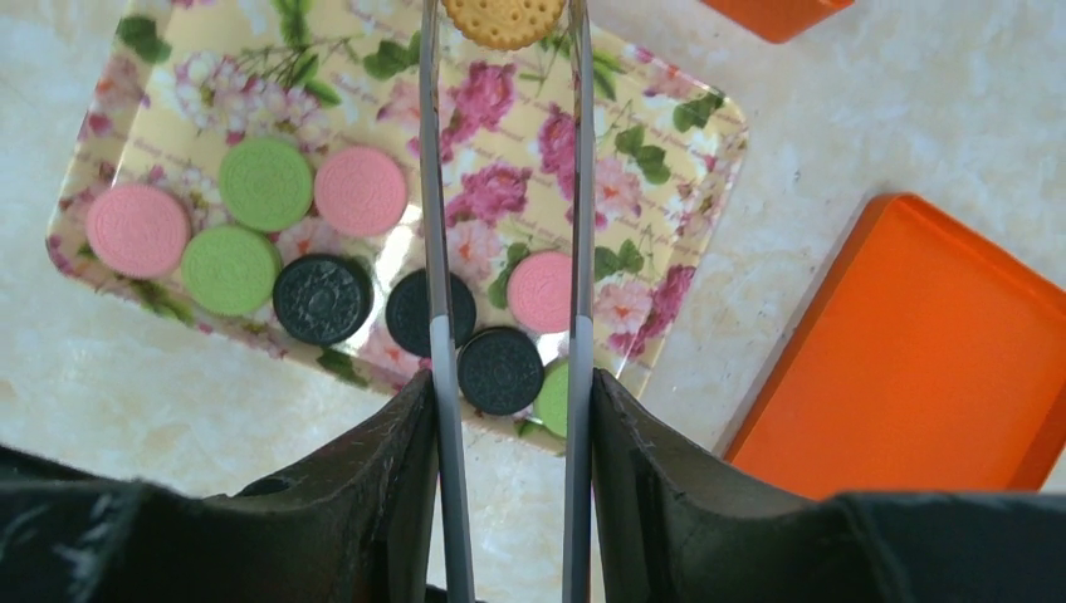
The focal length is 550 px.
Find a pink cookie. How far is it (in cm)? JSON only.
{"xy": [138, 231], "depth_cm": 25.5}
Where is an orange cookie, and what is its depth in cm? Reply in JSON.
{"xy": [504, 24], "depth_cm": 14.4}
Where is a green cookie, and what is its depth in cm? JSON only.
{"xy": [264, 175], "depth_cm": 25.9}
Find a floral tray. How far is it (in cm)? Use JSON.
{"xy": [294, 69], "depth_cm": 26.2}
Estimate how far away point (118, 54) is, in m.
0.24
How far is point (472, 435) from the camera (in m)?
0.30
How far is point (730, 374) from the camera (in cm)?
32.4
